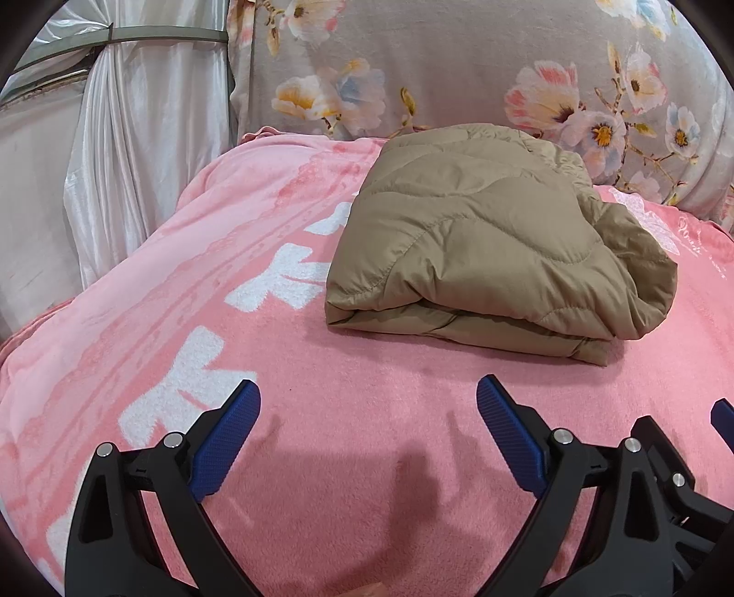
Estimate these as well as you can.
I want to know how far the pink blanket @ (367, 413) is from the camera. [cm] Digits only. 16
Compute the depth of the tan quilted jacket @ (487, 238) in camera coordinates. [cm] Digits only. 15
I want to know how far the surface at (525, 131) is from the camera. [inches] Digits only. 19
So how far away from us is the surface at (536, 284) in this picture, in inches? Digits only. 5
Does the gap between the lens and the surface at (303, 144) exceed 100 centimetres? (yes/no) No
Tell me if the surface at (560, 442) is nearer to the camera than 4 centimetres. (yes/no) No
